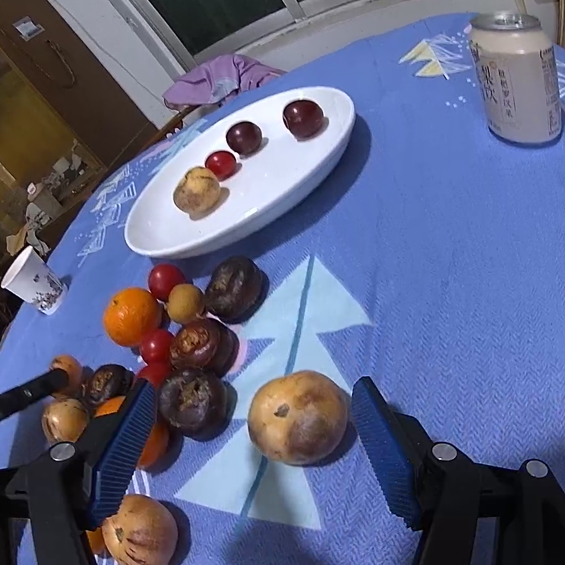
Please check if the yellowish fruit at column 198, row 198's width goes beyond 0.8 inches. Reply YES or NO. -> YES
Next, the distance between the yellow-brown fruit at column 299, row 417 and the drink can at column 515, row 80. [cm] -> Roughly 23.4 centimetres.
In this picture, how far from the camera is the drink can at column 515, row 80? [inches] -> About 5.5 inches from the camera.
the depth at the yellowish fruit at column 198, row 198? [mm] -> Maybe 303 millimetres.
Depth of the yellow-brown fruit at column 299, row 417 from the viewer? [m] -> Depth: 0.129 metres.
